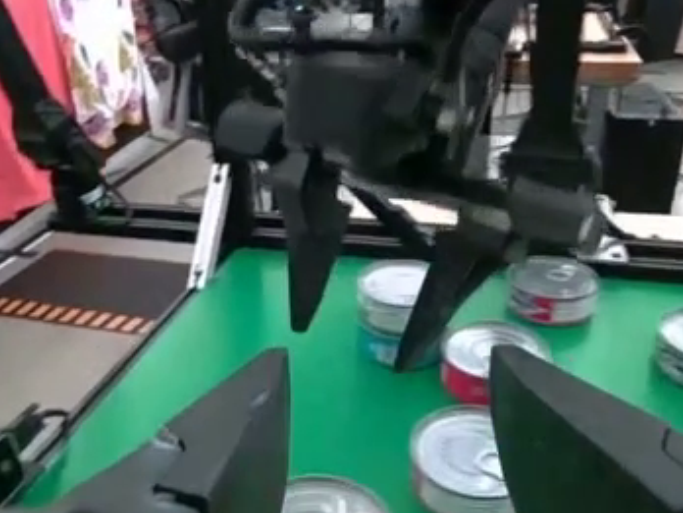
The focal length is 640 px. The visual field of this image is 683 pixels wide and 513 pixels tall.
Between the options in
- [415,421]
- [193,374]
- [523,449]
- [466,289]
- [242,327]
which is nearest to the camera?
[523,449]

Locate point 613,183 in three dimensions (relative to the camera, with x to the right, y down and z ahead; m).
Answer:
(1.072, -0.286, 2.561)

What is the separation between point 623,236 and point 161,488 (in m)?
0.771

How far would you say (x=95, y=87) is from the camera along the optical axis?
3684mm

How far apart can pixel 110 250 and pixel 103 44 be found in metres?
1.582

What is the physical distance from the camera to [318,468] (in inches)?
18.06

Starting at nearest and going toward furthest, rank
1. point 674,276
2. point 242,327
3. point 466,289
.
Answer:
1. point 466,289
2. point 242,327
3. point 674,276

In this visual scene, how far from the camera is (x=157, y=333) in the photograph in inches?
24.79

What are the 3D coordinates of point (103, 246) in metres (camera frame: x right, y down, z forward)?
(-1.097, -0.045, 2.907)

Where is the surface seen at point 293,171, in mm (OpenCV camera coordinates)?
(-23, -39, 301)

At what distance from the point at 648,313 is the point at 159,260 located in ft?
7.827

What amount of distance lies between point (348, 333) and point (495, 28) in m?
0.397

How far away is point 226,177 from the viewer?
2.514ft

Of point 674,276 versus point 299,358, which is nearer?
point 299,358

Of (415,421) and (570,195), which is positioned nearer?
(570,195)

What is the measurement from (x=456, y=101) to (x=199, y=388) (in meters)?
0.385

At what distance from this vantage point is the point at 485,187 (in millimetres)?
281

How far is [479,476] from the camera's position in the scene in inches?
16.11

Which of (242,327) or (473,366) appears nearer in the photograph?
(473,366)

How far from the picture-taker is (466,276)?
0.275 metres

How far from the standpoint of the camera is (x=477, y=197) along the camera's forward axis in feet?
0.923

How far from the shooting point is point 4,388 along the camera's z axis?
6.362ft
